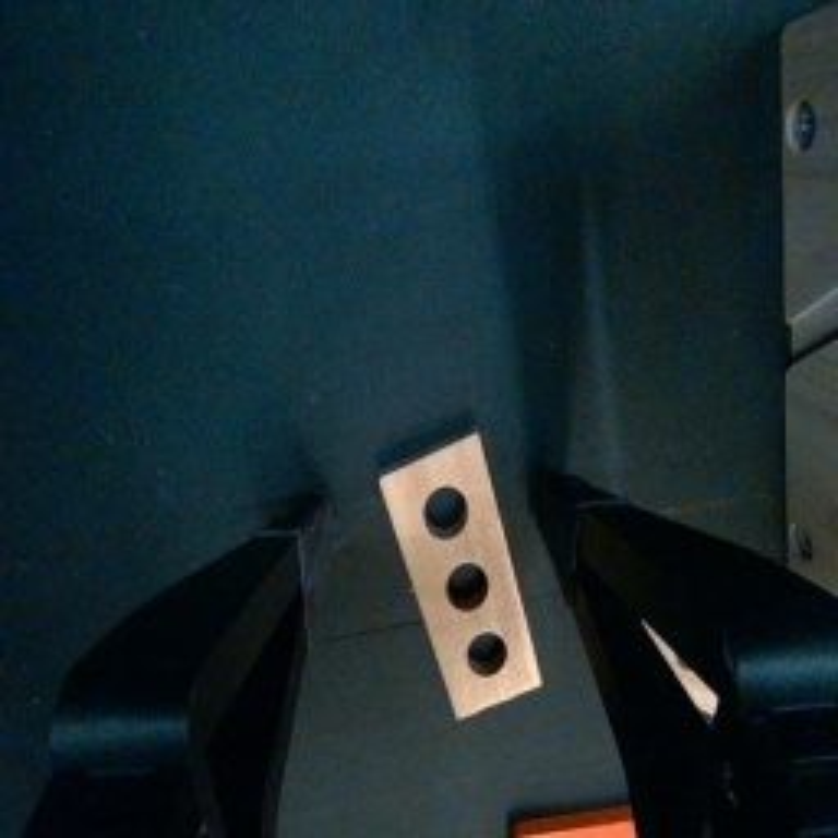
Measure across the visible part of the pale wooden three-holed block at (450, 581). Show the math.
Physical span ≈ 2.7 cm
Edges: (417, 592), (508, 563)
Span in pixels = sqrt((508 - 417)^2 + (592 - 563)^2) = 96 px
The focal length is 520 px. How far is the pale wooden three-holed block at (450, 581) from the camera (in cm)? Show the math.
Depth = focal length * physical span / span in pixels = 520 * 2.7 / 96 = 14.6 cm
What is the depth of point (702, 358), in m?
0.134
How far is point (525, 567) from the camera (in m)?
0.152
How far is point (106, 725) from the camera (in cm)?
6.8
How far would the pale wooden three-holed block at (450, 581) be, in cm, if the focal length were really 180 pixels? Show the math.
Depth = focal length * physical span / span in pixels = 180 * 2.7 / 96 = 5.1 cm
